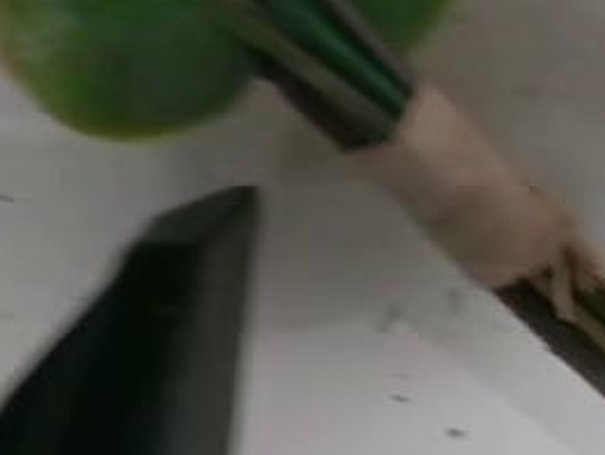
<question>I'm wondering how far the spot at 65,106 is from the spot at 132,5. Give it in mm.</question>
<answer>Around 13 mm.</answer>
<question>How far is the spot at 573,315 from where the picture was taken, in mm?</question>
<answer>I'd say 109 mm.</answer>
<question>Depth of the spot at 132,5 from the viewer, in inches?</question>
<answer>It's 3.6 in away.</answer>
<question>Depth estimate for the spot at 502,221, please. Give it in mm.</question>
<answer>I'd estimate 99 mm.</answer>
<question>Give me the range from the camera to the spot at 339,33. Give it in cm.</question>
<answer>The camera is 8.9 cm from the spot at 339,33.</answer>
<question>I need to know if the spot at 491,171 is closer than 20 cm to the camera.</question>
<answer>Yes.</answer>
